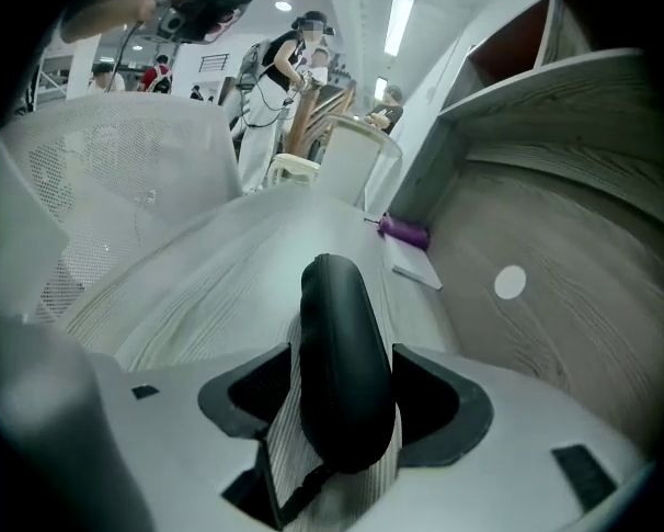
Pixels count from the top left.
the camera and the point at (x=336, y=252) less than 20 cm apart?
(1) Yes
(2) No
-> (2) No
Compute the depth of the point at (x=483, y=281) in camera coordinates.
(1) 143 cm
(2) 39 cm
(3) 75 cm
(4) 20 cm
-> (4) 20 cm
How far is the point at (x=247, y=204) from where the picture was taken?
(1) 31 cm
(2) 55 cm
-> (1) 31 cm
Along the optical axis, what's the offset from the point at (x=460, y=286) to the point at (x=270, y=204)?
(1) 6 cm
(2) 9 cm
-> (2) 9 cm
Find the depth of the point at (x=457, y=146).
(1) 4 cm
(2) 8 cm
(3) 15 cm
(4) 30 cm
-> (4) 30 cm
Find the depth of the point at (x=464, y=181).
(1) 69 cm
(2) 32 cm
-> (2) 32 cm
